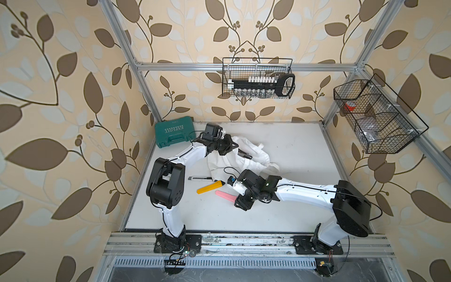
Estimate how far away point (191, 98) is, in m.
1.116
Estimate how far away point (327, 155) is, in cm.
106.4
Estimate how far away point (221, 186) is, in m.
0.918
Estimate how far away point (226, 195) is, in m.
0.891
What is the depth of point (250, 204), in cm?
72.8
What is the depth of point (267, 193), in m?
0.593
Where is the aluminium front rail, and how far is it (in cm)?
(351, 247), 72.5 cm
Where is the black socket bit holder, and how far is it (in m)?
(253, 87), 0.873 m
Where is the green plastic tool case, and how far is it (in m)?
(178, 130), 1.119 m
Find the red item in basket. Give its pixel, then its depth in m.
(349, 105), 0.891 m
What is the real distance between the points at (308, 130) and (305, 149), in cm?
16.7
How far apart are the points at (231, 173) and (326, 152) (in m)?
0.702
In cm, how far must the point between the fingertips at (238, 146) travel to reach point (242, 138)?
4.6
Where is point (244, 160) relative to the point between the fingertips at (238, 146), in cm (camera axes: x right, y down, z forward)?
2.6, 6.9, -6.1
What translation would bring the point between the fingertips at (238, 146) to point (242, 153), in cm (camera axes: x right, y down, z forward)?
2.6, 4.5, 8.3
